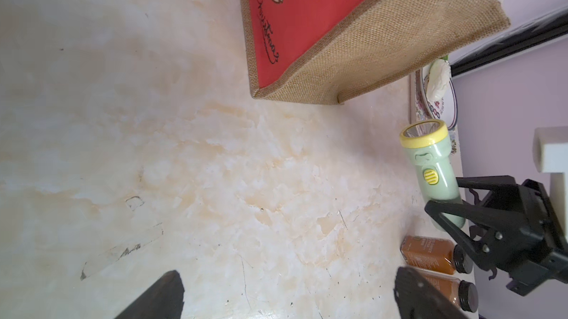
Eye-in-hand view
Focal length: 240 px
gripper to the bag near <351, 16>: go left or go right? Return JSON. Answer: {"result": "right"}
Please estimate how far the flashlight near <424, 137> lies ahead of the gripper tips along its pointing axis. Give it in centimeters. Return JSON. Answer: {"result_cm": 15.4}
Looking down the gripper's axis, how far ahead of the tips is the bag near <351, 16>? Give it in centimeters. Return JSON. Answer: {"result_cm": 16.3}
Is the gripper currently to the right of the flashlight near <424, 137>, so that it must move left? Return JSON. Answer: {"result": false}
